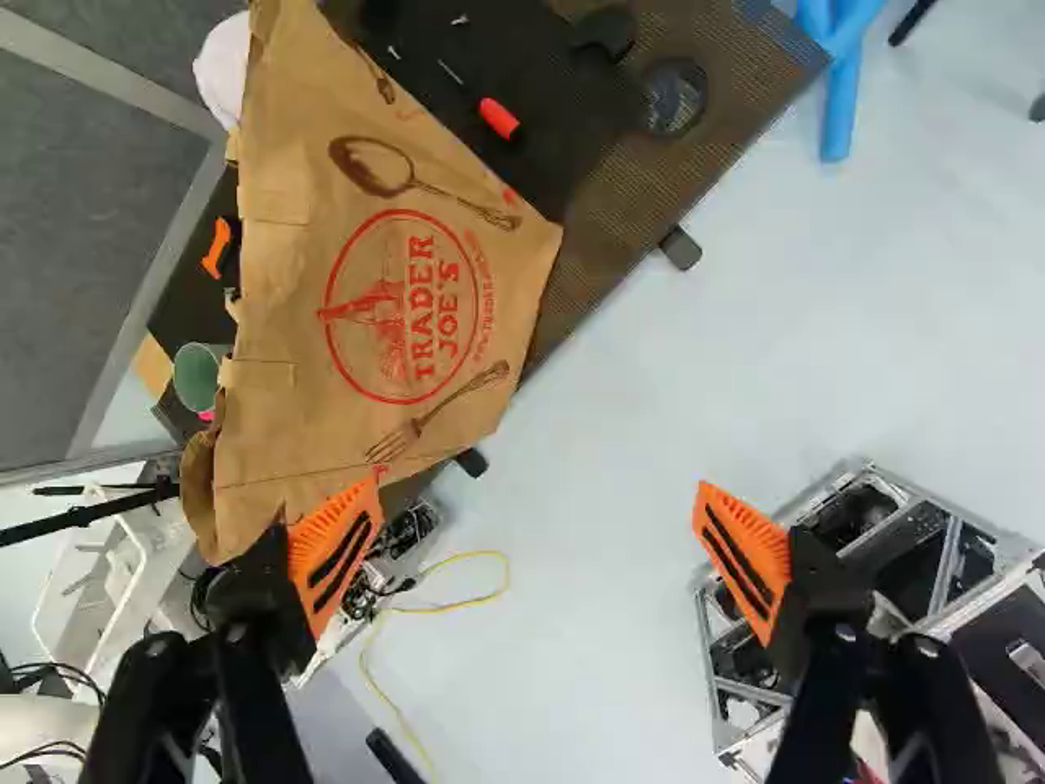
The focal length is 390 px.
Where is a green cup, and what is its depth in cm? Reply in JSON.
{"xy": [198, 360], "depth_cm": 51.6}
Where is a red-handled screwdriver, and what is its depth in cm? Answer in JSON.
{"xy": [495, 115], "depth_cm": 49.3}
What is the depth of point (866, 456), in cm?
98.2
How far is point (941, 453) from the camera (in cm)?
93.0
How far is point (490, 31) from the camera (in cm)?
50.2
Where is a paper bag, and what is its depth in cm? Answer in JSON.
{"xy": [394, 262], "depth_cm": 36.0}
